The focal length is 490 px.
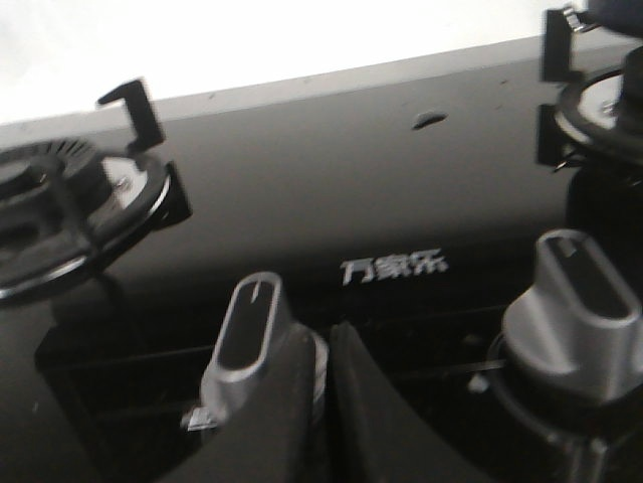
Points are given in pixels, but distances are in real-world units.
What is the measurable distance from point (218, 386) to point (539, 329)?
10.0cm

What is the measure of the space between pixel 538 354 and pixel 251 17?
18.21 inches

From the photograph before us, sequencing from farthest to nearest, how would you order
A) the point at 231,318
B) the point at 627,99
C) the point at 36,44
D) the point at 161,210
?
1. the point at 36,44
2. the point at 161,210
3. the point at 627,99
4. the point at 231,318

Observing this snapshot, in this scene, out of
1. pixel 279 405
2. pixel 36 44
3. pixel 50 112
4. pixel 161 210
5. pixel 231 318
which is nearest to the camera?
pixel 279 405

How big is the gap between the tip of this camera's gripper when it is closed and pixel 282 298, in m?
0.051

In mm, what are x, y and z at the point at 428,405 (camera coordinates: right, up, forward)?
(35, -60, 163)

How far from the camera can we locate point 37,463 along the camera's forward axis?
0.564 ft

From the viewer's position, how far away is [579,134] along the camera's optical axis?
11.51 inches

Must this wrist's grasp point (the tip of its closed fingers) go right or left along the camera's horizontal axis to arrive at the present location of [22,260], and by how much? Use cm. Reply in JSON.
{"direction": "left", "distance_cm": 16.3}

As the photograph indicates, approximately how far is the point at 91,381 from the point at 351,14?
0.438 m

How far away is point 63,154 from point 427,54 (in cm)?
35.8

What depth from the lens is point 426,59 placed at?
0.505m

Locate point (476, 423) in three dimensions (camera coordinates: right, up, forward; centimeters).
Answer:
(4.8, -6.2, 15.4)

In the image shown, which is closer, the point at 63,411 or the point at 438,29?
the point at 63,411

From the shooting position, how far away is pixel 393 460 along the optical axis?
0.214ft

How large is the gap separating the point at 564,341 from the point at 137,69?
51.9 centimetres

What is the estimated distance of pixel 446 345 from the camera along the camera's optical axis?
18.4 cm

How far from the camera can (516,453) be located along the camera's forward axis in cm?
14.4

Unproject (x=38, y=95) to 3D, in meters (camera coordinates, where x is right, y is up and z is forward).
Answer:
(-0.314, 0.140, 0.555)

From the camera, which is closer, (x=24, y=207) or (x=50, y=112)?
(x=24, y=207)

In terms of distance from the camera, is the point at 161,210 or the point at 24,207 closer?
the point at 24,207

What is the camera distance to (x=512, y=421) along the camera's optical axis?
15.3 centimetres

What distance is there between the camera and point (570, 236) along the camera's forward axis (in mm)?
162

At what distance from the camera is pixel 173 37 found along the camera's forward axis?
525mm

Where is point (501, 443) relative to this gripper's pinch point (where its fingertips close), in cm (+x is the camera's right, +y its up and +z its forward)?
(5.3, -3.2, 3.1)

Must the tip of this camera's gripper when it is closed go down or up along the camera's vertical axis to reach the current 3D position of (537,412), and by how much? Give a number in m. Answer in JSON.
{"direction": "down", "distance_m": 0.025}

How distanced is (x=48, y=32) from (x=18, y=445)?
0.470 metres
